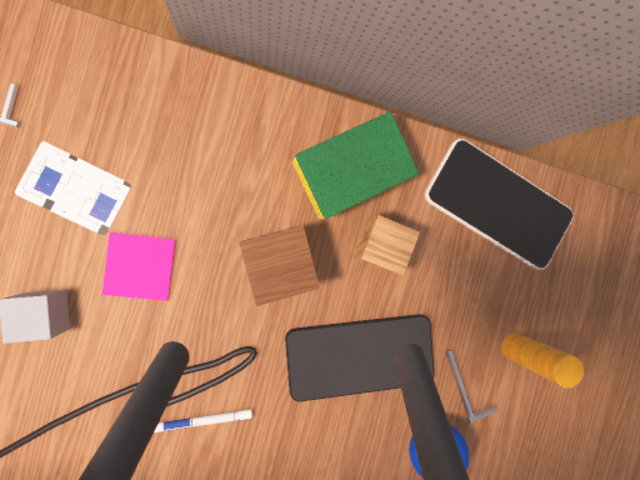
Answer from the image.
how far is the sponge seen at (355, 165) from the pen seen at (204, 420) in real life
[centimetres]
Somewhere around 27.9cm.

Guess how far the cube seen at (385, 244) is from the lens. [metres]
I'd say 0.385m.

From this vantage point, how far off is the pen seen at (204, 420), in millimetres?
Approximately 400mm.

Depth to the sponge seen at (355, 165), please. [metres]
Roughly 0.384m from the viewpoint.

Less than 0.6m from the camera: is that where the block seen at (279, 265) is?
yes

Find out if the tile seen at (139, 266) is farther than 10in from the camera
yes

